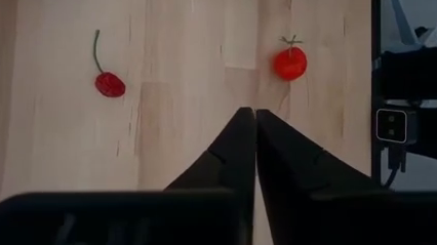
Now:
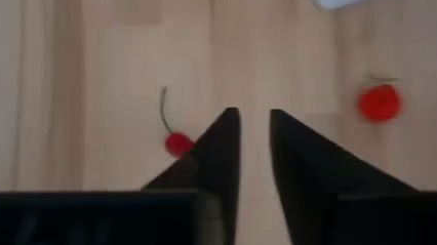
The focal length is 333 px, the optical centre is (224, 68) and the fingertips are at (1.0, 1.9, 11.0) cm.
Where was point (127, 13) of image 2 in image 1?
out of view
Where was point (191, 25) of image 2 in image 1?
out of view
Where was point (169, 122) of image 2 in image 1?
[101, 62]
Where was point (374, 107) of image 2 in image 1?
[285, 67]
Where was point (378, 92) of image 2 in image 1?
[288, 54]
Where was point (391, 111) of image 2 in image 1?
[298, 71]
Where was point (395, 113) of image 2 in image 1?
[301, 73]
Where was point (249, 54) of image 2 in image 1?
[181, 9]
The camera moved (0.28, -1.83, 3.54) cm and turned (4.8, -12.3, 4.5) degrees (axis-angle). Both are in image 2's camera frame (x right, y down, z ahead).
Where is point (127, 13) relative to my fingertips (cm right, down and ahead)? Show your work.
Same point in image 1: out of view, so can't triangulate
Depth by eye: about 29.6 cm
Right of the camera = (x - centre x) * depth / focal length = (127 - 224) * 29.6 / 333 = -8.6 cm
Down from the camera = (y - centre y) * depth / focal length = (13 - 68) * 29.6 / 333 = -4.9 cm
From the fingertips = (right, down, depth) - fingertips = (-8.6, -4.9, 29.6) - (1.0, 1.9, 11.0) = (-9.6, -6.8, 18.6) cm
Between the fingers? no
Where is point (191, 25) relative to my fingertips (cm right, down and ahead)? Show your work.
Same point in image 1: out of view, so can't triangulate
Depth by eye: about 30.9 cm
Right of the camera = (x - centre x) * depth / focal length = (191 - 224) * 30.9 / 333 = -3.1 cm
Down from the camera = (y - centre y) * depth / focal length = (25 - 68) * 30.9 / 333 = -4.0 cm
From the fingertips = (right, down, depth) - fingertips = (-3.1, -4.0, 30.9) - (1.0, 1.9, 11.0) = (-4.1, -5.9, 19.9) cm
Between the fingers? no
